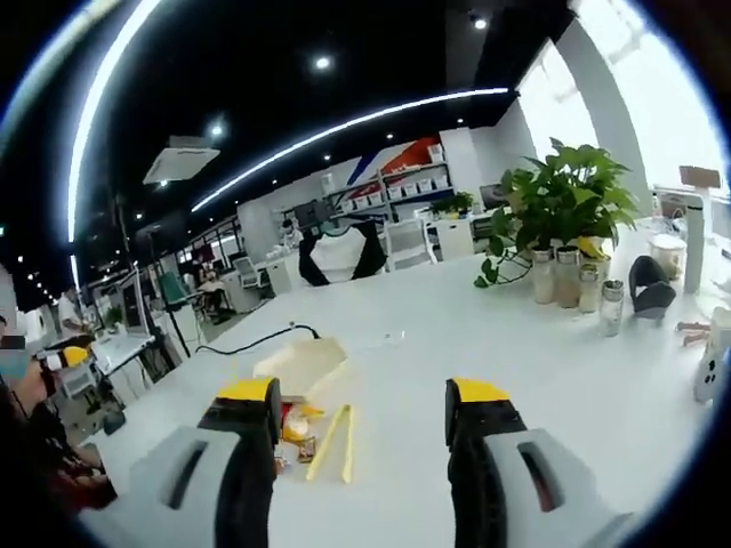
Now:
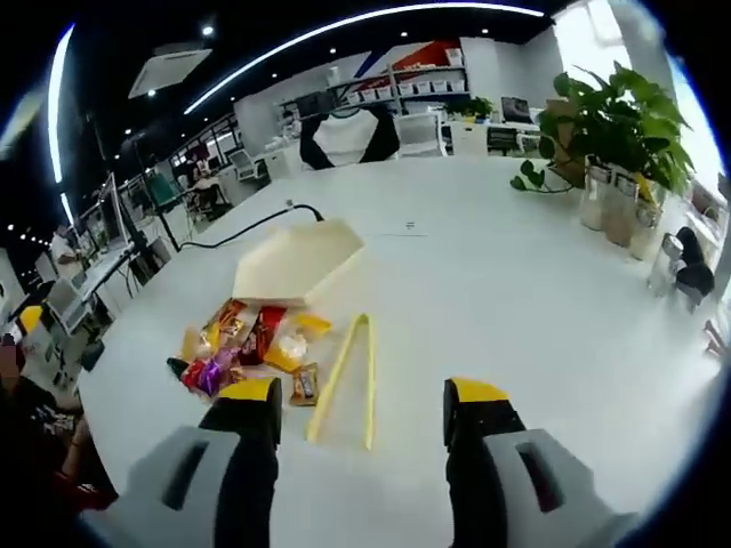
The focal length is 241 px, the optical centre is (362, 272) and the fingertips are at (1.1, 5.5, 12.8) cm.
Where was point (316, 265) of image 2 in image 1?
[313, 372]
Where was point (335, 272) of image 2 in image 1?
[326, 377]
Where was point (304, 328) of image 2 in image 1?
[305, 414]
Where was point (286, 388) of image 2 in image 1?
[292, 452]
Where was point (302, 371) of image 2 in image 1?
[305, 442]
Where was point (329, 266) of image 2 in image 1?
[322, 373]
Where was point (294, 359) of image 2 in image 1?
[299, 434]
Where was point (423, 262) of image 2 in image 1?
[393, 365]
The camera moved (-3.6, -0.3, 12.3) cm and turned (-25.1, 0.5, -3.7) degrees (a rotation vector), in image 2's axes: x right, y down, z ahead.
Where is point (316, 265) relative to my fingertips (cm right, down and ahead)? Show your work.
Same point in image 1: (313, 372)
Lens distortion: small
Without the rotation = (313, 372) rotated by (25.1, -0.5, 3.7) degrees = (312, 258)
Shift in y = 258 - 265 = -7 px, too small to triangulate
Estimated depth ≈ 35.3 cm
Right of the camera = (x - centre x) * depth / focal length = (316 - 362) * 35.3 / 241 = -6.7 cm
Down from the camera = (y - centre y) * depth / focal length = (265 - 272) * 35.3 / 241 = -1.0 cm
Offset = (right, down, depth) - fingertips = (-6.7, -1.0, 35.3) - (1.1, 5.5, 12.8) = (-7.8, -6.5, 22.5) cm
Would closing now pinch that exact spot? no
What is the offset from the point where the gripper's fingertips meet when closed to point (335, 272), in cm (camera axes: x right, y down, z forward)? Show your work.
Same point in image 1: (326, 377)
Lens distortion: too large to triangulate
Estimated depth ≈ 29.1 cm
Right of the camera = (x - centre x) * depth / focal length = (335 - 362) * 29.1 / 241 = -3.3 cm
Down from the camera = (y - centre y) * depth / focal length = (272 - 272) * 29.1 / 241 = 0.0 cm
Offset = (right, down, depth) - fingertips = (-3.3, 0.0, 29.1) - (1.1, 5.5, 12.8) = (-4.4, -5.5, 16.3) cm
Would closing now pinch that exact spot? no
